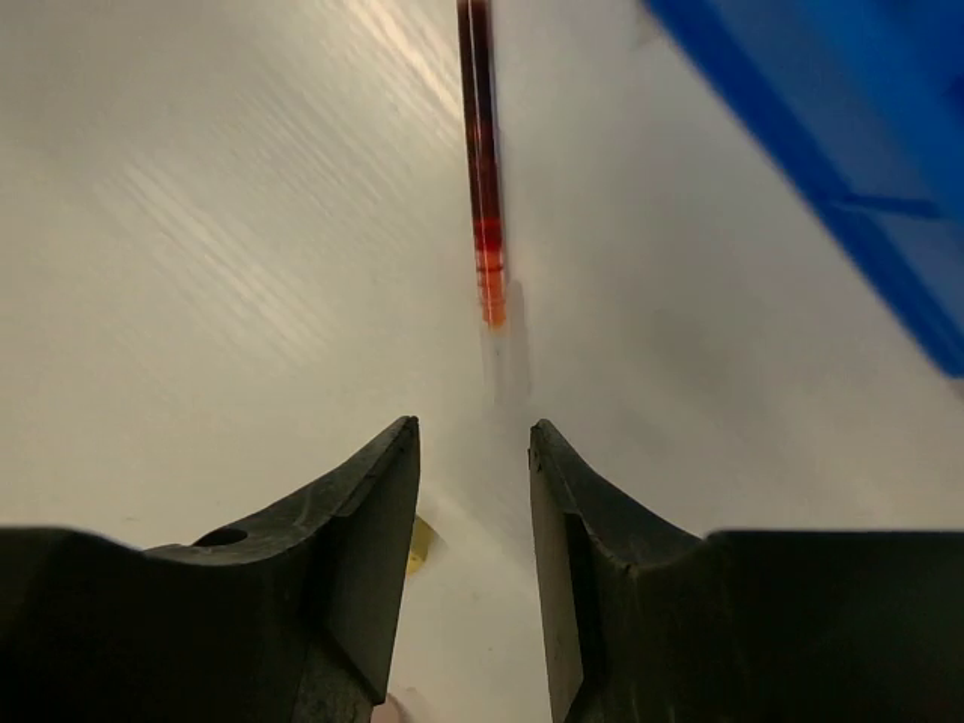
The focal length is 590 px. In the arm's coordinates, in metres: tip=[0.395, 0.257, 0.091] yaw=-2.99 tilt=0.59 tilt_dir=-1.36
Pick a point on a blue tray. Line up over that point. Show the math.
Blue tray: at (821, 91)
Where the gripper would land: (488, 355)
Gap right in the picture ≈ 0.085 m
Gap up in the picture ≈ 0.082 m
Picture right, in the arm's axes = (cos(yaw), sin(yaw)) = (cos(-2.99), sin(-2.99)) = (-0.989, -0.151)
Picture up, in the arm's axes = (-sin(yaw), cos(yaw)) = (0.151, -0.989)
Move = gap right * picture right + gap up * picture up = 0.085 * (-0.989, -0.151) + 0.082 * (0.151, -0.989) = (-0.072, -0.094) m
New position = tip + move = (0.395, 0.257) + (-0.072, -0.094) = (0.323, 0.163) m
Distance to move = sqrt((-0.072)^2 + (-0.094)^2) = 0.118 m
Already lined up (within 0.02 m)? 0.118 >= 0.02, so no
